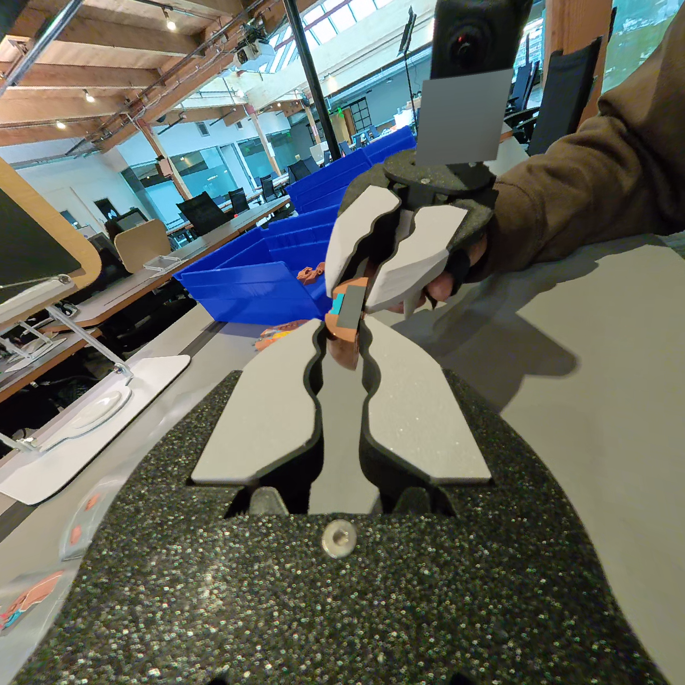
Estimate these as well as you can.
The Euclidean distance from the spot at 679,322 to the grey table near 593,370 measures 3.0 inches.
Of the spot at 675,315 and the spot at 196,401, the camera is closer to the spot at 675,315.
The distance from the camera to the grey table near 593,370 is 7.8 inches.
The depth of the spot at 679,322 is 8.1 inches.
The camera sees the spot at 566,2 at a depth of 41.2 inches.
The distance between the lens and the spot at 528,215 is 10.7 inches.
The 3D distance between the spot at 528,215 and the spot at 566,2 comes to 59.3 inches.
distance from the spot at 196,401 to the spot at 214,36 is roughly 249.7 inches
